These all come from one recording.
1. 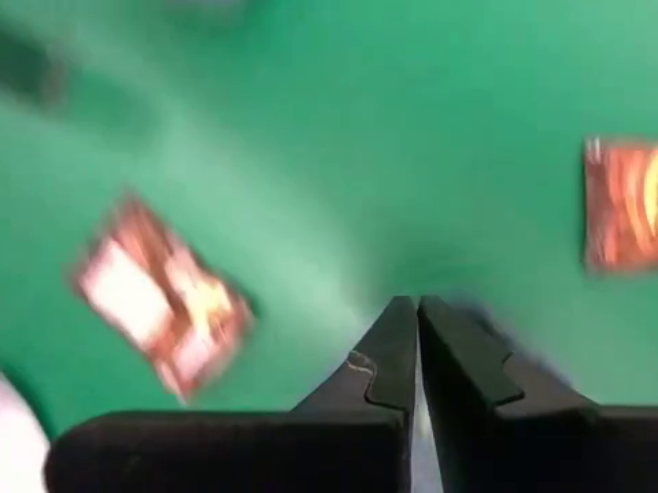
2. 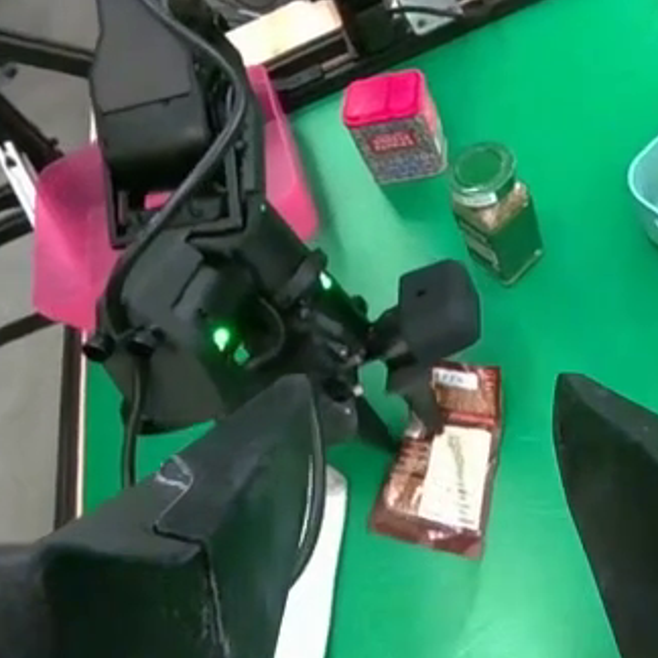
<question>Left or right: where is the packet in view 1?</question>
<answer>left</answer>
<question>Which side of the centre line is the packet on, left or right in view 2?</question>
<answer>right</answer>
